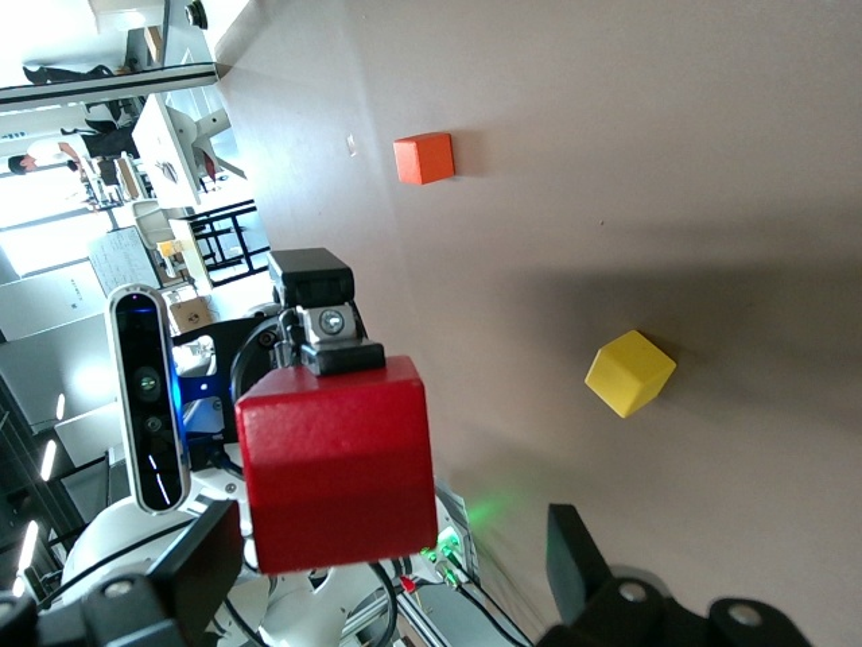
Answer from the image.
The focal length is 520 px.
In this picture, the red block at [337, 448] is left of the gripper or right?
=> Left, judging by the image.
How far apart are the fingertips and the yellow cube at [629, 371]? Round it.
=> About 31 cm from the yellow cube at [629, 371].
What's the camera's distance to the red block at [337, 448]? Round it.
=> 14 cm, roughly.
